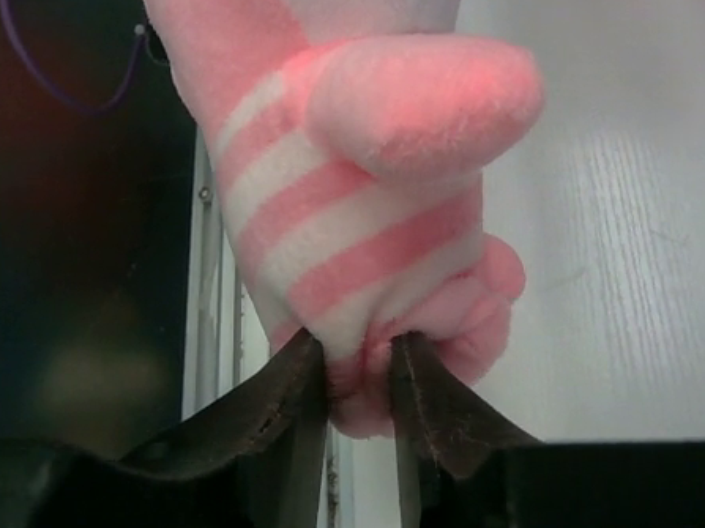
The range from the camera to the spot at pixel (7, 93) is 0.639 m.
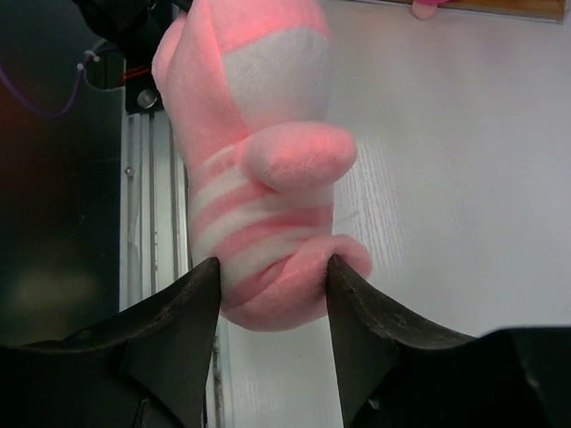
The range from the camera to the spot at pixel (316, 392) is 0.377 m.
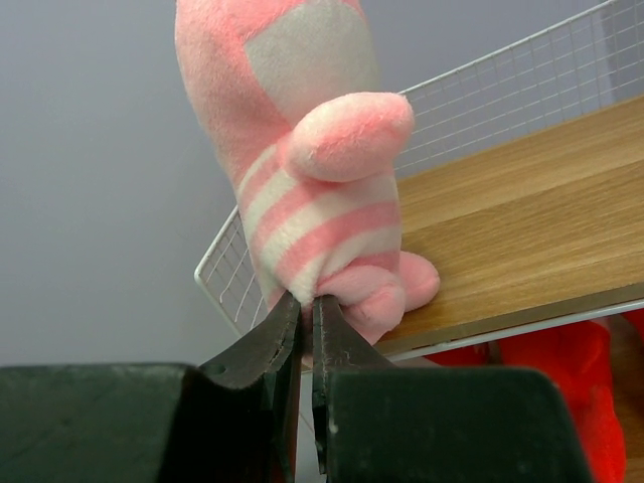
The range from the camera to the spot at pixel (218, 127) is 0.131 m.
